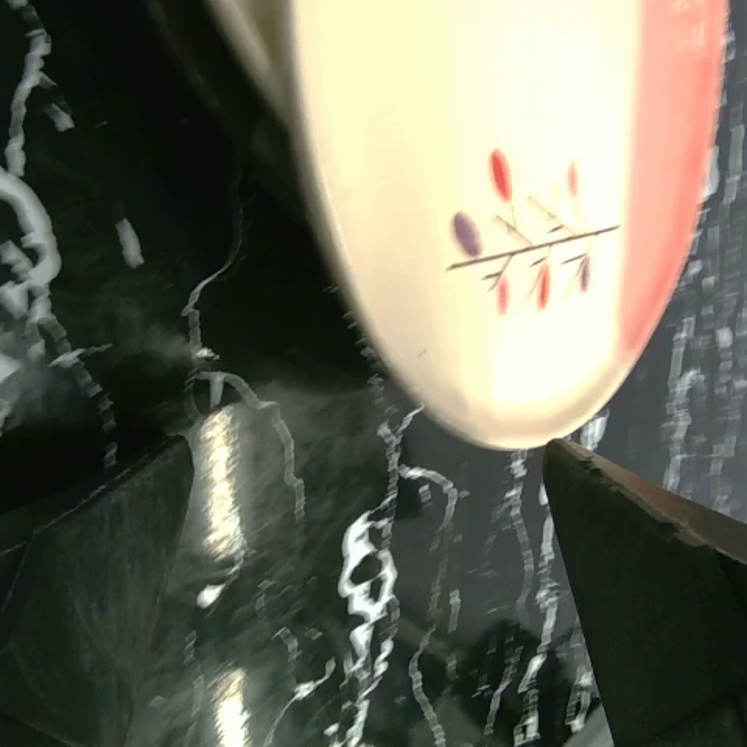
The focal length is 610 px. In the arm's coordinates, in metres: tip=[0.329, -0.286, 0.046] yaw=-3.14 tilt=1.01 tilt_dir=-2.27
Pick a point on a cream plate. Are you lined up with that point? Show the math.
Cream plate: at (505, 164)
Where the gripper would land if lowered vertically: (276, 430)
Error right in the picture ≈ 0.037 m
Error up in the picture ≈ 0.073 m
Picture right, in the arm's axes = (cos(yaw), sin(yaw)) = (cos(-3.14), sin(-3.14)) = (-1.000, -0.002)
Picture up, in the arm's axes = (-sin(yaw), cos(yaw)) = (0.002, -1.000)
Move = error right * picture right + error up * picture up = 0.037 * (-1.000, -0.002) + 0.073 * (0.002, -1.000) = (-0.037, -0.073) m
Goal = tip + move = (0.329, -0.286) + (-0.037, -0.073) = (0.292, -0.359) m
Length of the move = sqrt((-0.037)^2 + (-0.073)^2) = 0.082 m
Lined up (within 0.02 m)? 0.082 >= 0.02, so no
